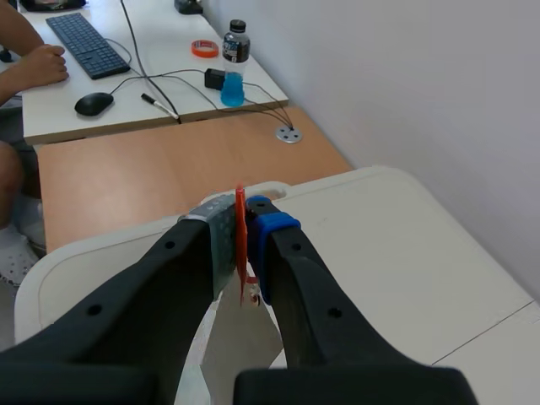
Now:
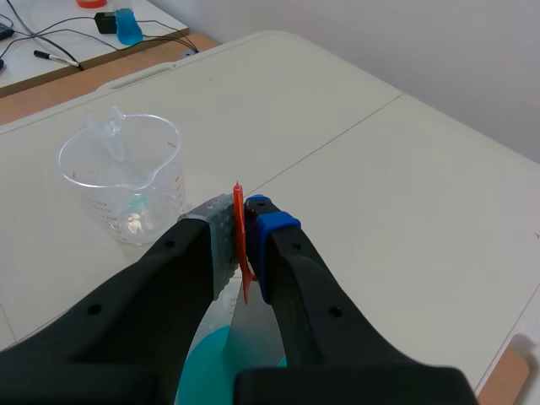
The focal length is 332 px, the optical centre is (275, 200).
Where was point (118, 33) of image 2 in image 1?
[222, 92]
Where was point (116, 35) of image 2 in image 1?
[220, 93]
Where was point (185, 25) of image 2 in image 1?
[286, 96]
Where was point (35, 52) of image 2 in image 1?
[143, 95]
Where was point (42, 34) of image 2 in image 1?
[153, 77]
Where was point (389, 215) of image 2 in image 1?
out of view
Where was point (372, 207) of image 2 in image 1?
out of view
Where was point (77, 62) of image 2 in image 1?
[177, 115]
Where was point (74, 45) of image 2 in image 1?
[179, 94]
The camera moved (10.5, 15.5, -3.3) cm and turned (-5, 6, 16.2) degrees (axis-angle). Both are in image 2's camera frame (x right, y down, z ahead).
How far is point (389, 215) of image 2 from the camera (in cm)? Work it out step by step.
Same point in image 1: out of view, so can't triangulate
Estimated depth ≈ 34.1 cm
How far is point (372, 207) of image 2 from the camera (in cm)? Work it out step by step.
Same point in image 1: out of view, so can't triangulate
Estimated depth ≈ 34.5 cm
